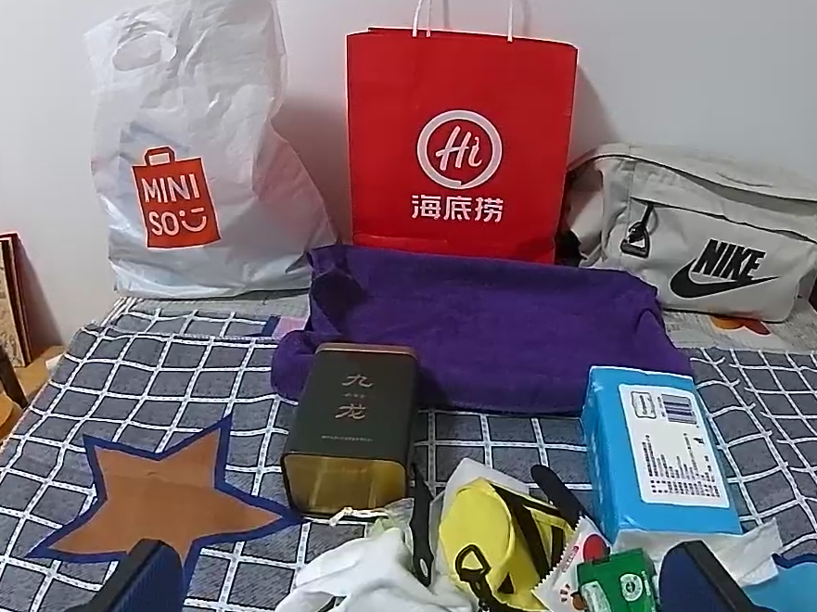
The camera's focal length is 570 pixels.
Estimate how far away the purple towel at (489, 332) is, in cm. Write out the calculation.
Physical span ≈ 34.3 cm
Opposite edges: (308, 322), (672, 344)
Span in pixels = √((672 - 308)² + (344 - 322)²) = 365 px
Distance = focal length × physical span / span in pixels = 570 × 34.3 / 365 = 53.6 cm
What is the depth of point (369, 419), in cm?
36.8
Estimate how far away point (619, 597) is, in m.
0.298
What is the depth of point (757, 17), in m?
0.525
